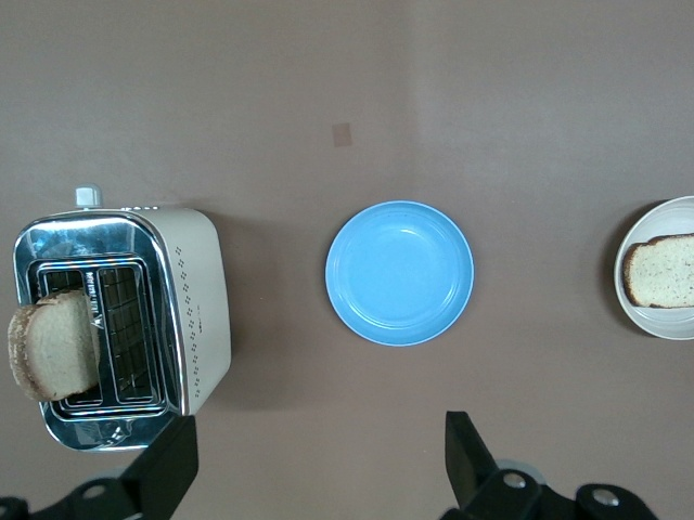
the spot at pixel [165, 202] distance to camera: 57 centimetres
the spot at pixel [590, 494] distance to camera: 10 centimetres
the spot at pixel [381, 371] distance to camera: 61 centimetres
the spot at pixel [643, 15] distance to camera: 54 centimetres
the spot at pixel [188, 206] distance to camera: 57 centimetres
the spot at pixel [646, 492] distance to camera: 64 centimetres
